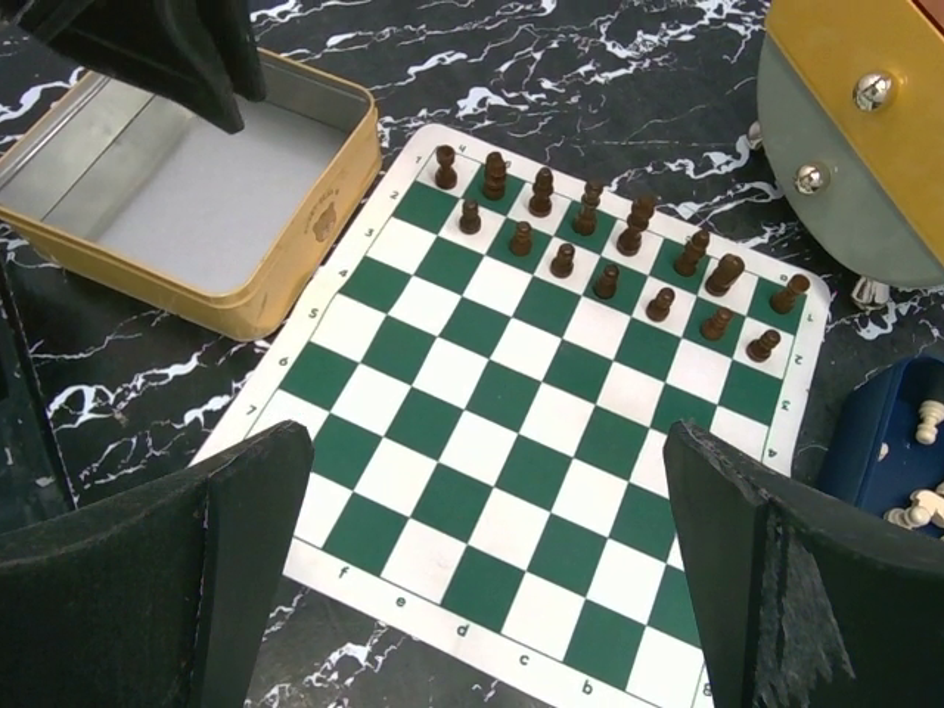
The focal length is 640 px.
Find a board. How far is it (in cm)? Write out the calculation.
Location: (487, 390)
Endpoints: (428, 643), (615, 193)
Span in pixels = √((615 - 428)² + (643 - 193)²) = 487 px
Actual span ≈ 33.3 cm
Depth = focal length · actual span / span in pixels = 640 · 33.3 / 487 = 43.8 cm
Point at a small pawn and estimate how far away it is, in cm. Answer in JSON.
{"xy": [931, 409], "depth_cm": 41.4}
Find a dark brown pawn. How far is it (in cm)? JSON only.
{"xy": [783, 298], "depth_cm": 44.5}
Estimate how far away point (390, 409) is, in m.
0.398
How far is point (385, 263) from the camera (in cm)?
44.1
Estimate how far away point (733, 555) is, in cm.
10.5
